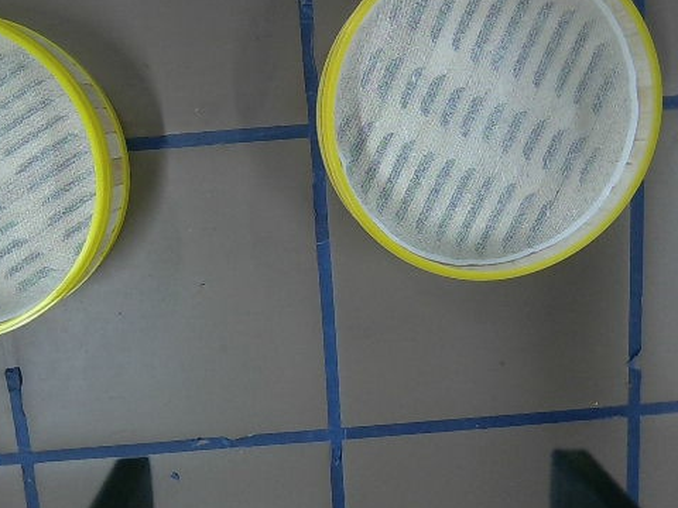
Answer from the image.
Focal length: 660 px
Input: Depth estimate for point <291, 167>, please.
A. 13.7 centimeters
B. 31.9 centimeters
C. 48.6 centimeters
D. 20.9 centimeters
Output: C.
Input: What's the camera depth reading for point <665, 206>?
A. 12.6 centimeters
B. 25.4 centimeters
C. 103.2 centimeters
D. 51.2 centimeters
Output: D.
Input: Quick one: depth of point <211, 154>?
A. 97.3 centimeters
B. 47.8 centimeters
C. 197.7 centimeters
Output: B.
